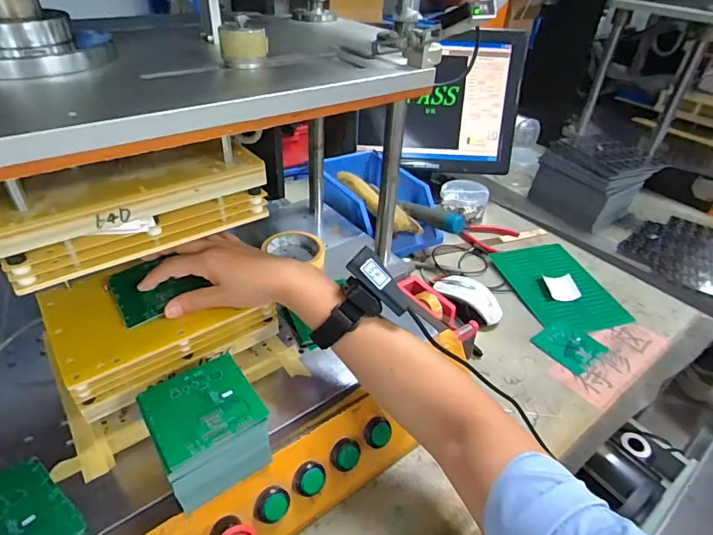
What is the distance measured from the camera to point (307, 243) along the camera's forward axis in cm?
68.8

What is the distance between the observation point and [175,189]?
345 millimetres

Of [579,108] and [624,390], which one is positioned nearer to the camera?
[624,390]

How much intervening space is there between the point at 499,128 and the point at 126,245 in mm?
804

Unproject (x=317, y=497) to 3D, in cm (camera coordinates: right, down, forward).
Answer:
(-4.0, 23.1, 45.2)

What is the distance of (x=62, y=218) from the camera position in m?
0.307

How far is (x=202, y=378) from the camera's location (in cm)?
39.8

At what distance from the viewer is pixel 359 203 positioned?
0.750 m

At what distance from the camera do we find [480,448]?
0.372 meters

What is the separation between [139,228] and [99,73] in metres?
0.158

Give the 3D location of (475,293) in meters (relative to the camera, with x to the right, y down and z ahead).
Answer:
(0.185, 0.040, 0.695)

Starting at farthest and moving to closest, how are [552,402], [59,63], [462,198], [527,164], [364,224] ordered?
1. [527,164]
2. [462,198]
3. [364,224]
4. [552,402]
5. [59,63]

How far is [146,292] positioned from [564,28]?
1200 millimetres

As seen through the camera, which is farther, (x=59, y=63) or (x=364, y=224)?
(x=364, y=224)

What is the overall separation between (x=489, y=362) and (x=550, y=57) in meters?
0.968

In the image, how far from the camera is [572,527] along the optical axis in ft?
0.954

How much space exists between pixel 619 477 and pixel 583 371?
0.172 meters

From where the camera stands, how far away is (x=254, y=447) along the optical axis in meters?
0.393

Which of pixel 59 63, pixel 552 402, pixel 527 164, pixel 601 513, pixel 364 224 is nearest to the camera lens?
pixel 601 513

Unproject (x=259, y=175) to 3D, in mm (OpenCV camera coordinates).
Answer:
(-83, -78, 383)

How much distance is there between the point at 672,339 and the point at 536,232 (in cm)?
31.2

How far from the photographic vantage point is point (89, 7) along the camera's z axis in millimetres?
1661

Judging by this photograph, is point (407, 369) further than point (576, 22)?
No
